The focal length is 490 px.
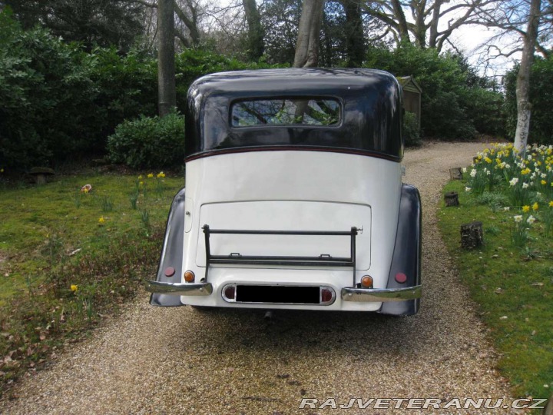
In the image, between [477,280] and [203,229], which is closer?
[203,229]

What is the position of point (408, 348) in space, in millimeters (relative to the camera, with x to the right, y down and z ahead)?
(1023, 1089, 3801)

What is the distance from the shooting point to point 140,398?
325 cm

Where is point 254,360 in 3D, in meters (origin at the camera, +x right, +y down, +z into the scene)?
(-0.16, 1.15, 3.70)

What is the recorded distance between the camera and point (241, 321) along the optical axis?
14.5 feet

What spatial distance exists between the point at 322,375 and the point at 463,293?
2.06 meters

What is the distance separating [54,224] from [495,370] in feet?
19.1

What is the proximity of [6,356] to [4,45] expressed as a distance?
263 inches

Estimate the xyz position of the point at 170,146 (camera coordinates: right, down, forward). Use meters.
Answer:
(-2.20, -1.27, 10.20)

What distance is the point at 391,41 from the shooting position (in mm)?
25672

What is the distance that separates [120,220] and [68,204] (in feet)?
4.04

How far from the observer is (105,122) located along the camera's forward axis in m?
10.8

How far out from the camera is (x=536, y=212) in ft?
22.2

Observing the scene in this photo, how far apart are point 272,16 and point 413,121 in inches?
281

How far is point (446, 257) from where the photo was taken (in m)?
5.84

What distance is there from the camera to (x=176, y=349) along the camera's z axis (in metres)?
3.93

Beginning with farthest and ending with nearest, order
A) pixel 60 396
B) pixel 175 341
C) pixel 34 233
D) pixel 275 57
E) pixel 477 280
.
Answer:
pixel 275 57
pixel 34 233
pixel 477 280
pixel 175 341
pixel 60 396

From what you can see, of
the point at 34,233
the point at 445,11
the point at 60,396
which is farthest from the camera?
the point at 445,11

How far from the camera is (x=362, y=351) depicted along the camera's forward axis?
378 cm

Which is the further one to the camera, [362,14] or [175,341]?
[362,14]

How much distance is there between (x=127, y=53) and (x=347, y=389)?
12.0m

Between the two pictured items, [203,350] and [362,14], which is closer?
[203,350]

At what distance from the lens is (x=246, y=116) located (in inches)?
156
